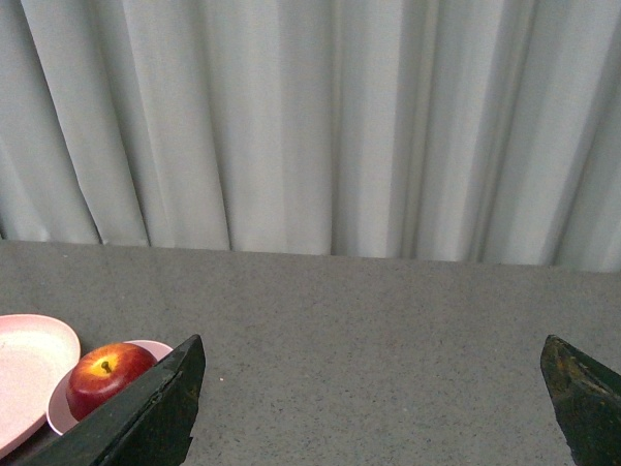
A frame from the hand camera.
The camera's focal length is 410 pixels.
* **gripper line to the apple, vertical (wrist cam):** 8.0 in down.
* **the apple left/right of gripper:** Left.
